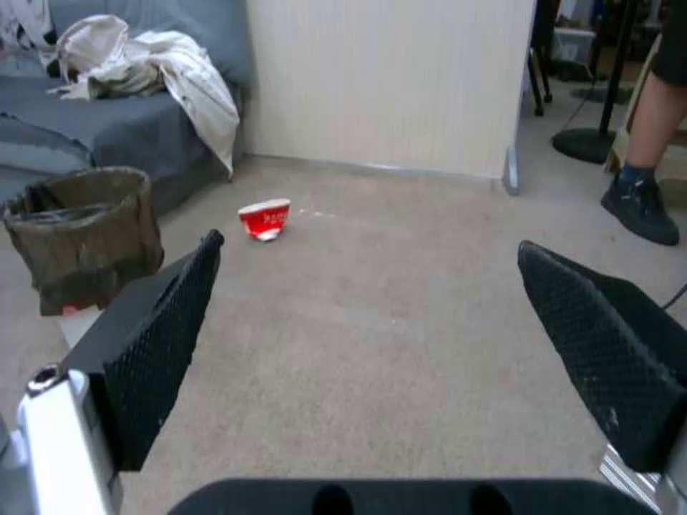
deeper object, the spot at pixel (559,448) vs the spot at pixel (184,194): the spot at pixel (184,194)
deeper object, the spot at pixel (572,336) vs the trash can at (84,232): the trash can at (84,232)
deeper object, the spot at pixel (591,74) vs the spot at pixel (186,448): the spot at pixel (591,74)
